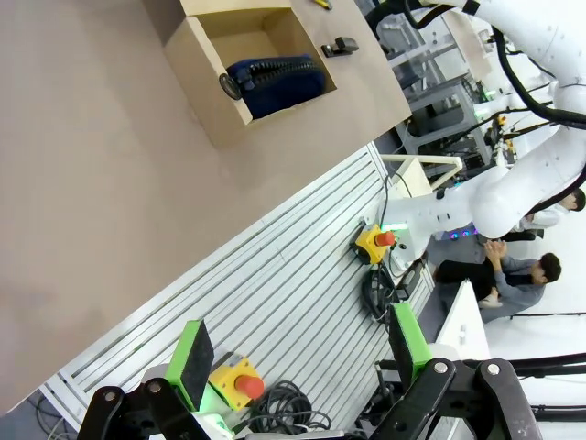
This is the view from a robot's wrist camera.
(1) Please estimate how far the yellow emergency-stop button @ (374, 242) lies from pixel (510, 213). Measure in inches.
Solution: 13.6 in.
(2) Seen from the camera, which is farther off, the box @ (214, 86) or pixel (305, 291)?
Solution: Pixel (305, 291).
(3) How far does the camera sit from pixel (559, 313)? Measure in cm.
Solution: 204.9 cm.
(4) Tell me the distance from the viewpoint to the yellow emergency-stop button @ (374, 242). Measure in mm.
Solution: 830 mm.
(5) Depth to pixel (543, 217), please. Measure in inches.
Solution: 85.9 in.
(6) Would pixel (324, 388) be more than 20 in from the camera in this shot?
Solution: Yes.
